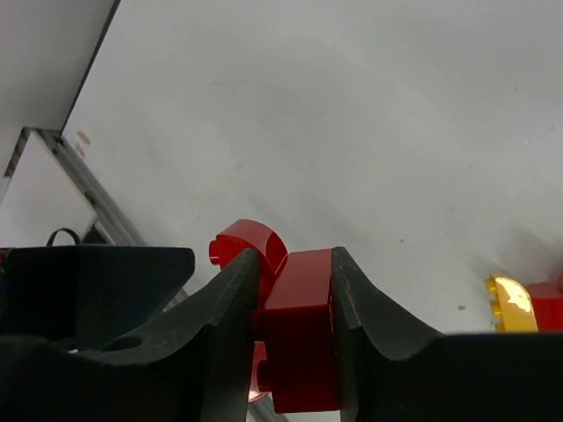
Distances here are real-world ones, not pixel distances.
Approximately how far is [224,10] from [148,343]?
45.6 cm

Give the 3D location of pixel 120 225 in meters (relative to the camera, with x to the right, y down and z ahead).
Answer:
(-0.200, 0.017, 0.570)

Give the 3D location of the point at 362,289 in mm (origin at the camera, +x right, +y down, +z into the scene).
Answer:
(19, 18, 103)

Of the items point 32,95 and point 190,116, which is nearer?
point 190,116

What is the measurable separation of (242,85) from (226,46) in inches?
1.93

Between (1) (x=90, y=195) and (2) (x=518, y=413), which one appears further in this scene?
(1) (x=90, y=195)

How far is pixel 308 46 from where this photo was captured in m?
0.411

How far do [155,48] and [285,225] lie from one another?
27.1 cm

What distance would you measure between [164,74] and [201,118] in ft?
0.265

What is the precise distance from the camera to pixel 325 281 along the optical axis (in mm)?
136

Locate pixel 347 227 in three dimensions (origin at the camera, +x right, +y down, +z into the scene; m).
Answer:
(0.060, 0.014, 0.395)

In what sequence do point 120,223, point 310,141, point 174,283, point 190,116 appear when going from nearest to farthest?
point 174,283 → point 310,141 → point 190,116 → point 120,223

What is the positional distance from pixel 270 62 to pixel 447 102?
0.181 m

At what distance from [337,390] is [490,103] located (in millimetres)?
281

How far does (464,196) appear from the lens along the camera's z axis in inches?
13.29

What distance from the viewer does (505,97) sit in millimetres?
318

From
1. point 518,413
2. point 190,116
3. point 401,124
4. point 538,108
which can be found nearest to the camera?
point 518,413

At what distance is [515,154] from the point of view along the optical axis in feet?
1.035

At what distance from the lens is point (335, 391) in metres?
0.121

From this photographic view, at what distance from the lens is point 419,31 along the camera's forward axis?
1.152ft

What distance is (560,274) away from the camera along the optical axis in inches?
11.91

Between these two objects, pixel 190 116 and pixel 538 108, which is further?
pixel 190 116

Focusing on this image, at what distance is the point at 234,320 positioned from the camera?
0.325ft
